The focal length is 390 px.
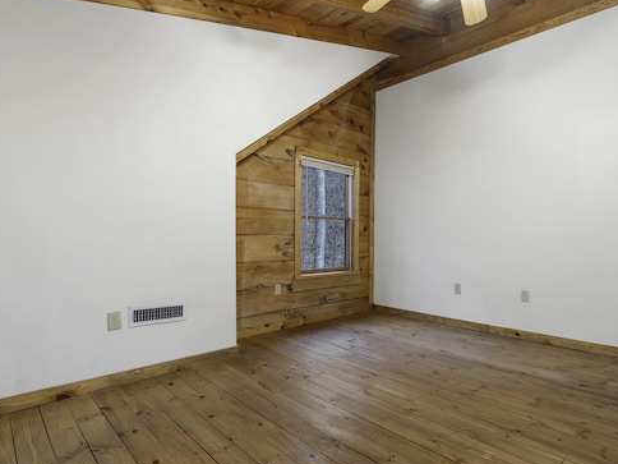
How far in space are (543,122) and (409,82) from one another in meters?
1.63

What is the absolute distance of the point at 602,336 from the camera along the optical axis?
298 cm

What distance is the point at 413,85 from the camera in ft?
14.5

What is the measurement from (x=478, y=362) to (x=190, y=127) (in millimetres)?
2827

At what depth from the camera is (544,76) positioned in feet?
11.0

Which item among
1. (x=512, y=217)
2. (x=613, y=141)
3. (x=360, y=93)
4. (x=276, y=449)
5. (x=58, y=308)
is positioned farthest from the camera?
(x=360, y=93)

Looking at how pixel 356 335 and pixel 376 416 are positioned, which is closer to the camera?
pixel 376 416

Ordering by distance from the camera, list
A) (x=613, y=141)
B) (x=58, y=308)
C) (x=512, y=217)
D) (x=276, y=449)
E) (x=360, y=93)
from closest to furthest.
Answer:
(x=276, y=449) → (x=58, y=308) → (x=613, y=141) → (x=512, y=217) → (x=360, y=93)

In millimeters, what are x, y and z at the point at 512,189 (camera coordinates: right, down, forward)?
(1934, -396, 3563)

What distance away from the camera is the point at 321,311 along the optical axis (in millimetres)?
4305

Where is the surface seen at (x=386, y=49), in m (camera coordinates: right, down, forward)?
(0.87, -2.02, 4.34)

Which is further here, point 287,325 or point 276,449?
point 287,325

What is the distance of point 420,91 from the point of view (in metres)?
4.35

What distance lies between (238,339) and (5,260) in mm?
1868

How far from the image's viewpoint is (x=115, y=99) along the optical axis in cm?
271

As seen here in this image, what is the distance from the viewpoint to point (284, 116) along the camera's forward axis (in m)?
3.54

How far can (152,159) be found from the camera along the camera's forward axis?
285 centimetres

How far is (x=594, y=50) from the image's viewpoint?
3.05 metres

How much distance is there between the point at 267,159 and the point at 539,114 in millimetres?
2529

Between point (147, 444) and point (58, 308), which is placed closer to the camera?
point (147, 444)

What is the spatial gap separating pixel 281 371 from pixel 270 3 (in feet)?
9.65

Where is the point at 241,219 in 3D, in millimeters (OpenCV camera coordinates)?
(-606, -113, 3659)

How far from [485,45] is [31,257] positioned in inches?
162
